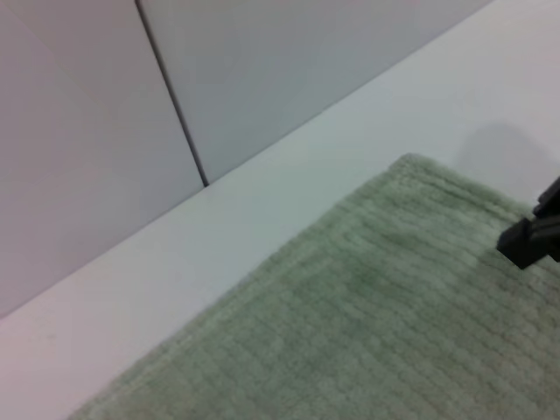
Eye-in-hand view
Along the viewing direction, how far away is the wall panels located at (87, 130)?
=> I'd estimate 34.2 cm.
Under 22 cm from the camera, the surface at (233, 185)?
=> no
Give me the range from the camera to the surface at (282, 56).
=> 41.0 cm or so.
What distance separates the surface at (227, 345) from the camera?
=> It's roughly 31.0 cm from the lens.
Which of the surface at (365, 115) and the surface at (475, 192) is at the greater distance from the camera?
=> The surface at (365, 115).
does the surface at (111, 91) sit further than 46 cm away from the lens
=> no
